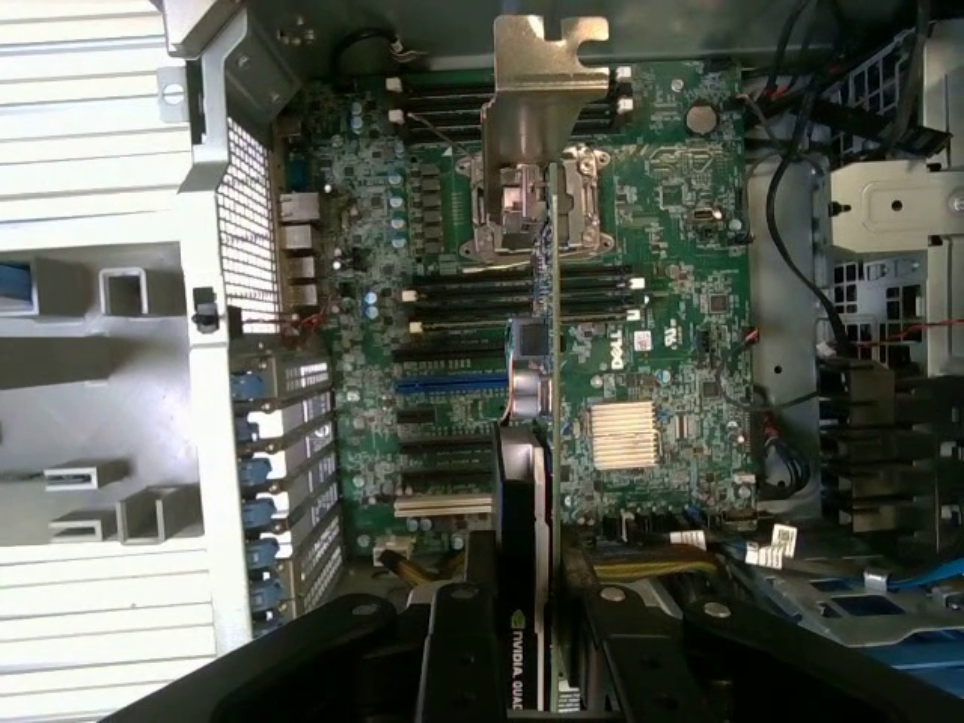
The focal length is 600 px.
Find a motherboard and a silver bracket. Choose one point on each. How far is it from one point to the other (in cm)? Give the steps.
Motherboard: pixel (424, 317), depth ≈ 39.0 cm
Silver bracket: pixel (889, 204), depth ≈ 31.7 cm
Offset in the image plane ≈ 26.3 cm
Depth offset = 39.0 − 31.7 = 7.3 cm
Distance = √(offset in the image plane² + depth offset²) = √(26.3² + 7.3²) = 27.3 cm
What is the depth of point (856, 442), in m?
0.333
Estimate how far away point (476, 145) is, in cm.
39.3
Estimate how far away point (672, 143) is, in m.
0.394
